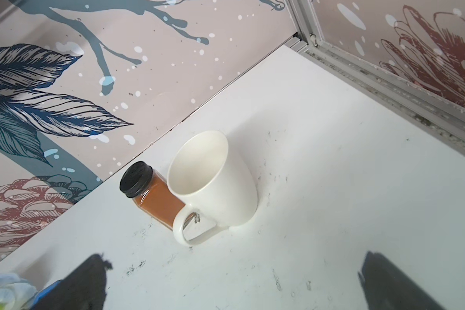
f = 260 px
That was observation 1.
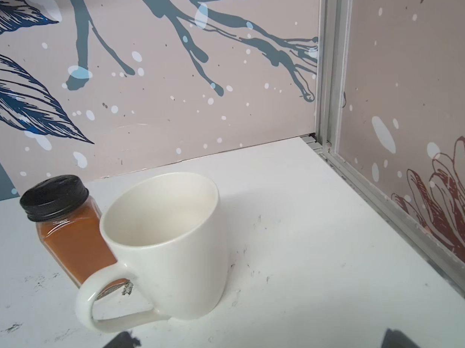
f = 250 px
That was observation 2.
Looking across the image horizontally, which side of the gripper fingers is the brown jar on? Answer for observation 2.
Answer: left
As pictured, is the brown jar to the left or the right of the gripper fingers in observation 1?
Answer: left
